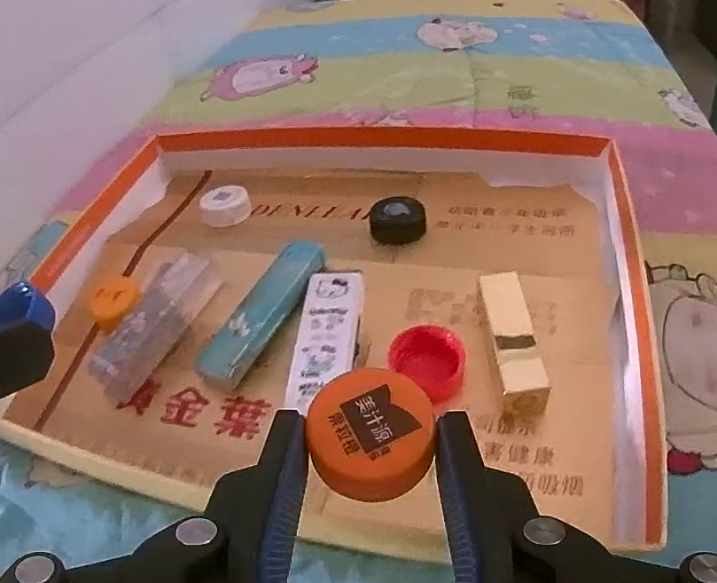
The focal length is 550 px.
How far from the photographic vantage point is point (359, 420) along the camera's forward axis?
11.8cm

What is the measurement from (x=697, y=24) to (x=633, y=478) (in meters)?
2.34

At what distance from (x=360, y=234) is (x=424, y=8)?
444 millimetres

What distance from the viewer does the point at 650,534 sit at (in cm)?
13.5

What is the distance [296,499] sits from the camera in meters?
0.10

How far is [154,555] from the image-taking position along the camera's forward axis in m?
0.07

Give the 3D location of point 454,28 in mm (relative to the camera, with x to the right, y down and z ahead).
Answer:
(100, -277, 524)

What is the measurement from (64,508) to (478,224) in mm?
243

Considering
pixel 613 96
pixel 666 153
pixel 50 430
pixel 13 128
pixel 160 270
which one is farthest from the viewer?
pixel 613 96

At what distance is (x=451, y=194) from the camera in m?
0.30

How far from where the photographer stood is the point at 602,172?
28.0 centimetres

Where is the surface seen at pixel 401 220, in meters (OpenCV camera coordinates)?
(0.021, -0.036, 0.272)

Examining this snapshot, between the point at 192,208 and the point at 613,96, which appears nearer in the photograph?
the point at 192,208

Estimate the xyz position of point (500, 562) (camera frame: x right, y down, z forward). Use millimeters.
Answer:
(21, 41, 74)

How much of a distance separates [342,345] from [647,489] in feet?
0.42

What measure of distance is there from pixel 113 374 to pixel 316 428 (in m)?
0.14

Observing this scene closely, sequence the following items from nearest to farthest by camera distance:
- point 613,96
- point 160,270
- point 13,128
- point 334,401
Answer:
point 334,401
point 160,270
point 13,128
point 613,96

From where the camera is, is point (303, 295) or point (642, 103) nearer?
point (303, 295)

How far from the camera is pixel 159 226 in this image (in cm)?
32.1

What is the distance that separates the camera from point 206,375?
0.23 metres

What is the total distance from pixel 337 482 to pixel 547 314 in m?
0.15

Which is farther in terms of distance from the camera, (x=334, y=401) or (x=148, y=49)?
(x=148, y=49)

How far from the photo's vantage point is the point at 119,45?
446mm
